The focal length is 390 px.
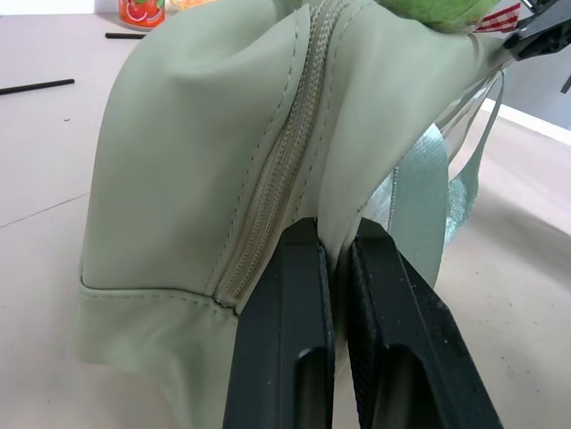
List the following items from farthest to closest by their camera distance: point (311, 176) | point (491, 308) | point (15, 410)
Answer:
1. point (491, 308)
2. point (15, 410)
3. point (311, 176)

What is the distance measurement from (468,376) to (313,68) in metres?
0.07

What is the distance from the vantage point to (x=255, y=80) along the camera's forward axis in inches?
3.67

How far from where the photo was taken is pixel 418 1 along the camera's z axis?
0.366 ft

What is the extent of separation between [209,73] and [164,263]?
0.180 ft

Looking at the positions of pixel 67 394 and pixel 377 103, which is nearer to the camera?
pixel 377 103

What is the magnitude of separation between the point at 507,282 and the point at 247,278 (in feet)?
0.83

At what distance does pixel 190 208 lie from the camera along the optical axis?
0.350 feet

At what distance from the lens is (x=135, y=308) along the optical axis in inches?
4.74

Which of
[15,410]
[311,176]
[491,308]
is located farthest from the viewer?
[491,308]

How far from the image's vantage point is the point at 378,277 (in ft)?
0.22

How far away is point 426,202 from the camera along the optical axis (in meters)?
0.12

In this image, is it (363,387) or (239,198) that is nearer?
(363,387)

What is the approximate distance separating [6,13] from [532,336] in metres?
0.70

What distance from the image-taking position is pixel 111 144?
106mm

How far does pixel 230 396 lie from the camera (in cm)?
5.6

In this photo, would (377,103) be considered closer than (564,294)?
Yes

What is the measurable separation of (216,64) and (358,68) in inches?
1.39

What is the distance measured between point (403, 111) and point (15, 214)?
0.24 meters

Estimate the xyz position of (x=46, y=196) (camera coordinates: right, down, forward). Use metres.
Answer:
(-0.153, -0.012, 0.247)

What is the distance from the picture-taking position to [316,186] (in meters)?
0.10

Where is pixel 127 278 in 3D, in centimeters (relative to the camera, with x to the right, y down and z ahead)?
(-4.7, 1.9, 11.5)

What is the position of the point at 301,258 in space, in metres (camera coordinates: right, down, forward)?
(0.003, 0.008, 0.070)
